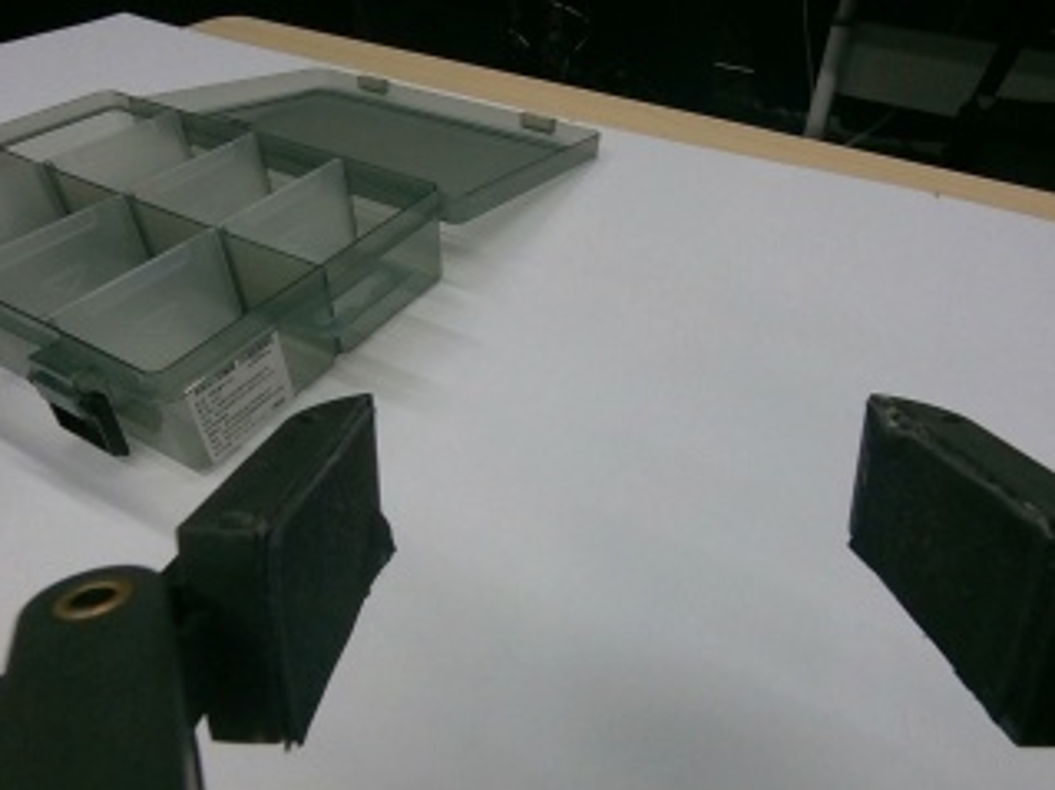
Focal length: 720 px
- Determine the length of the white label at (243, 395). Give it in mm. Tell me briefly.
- The longest side of the white label at (243, 395) is approximately 33 mm.
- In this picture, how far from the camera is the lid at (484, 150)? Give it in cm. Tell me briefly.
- The distance between the lens and the lid at (484, 150) is 38.2 cm.
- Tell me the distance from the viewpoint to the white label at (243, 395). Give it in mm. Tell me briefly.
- The camera sees the white label at (243, 395) at a depth of 217 mm.
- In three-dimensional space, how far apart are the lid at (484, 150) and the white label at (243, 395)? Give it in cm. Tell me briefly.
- The estimated distance from the white label at (243, 395) to the lid at (484, 150) is 21.8 cm.
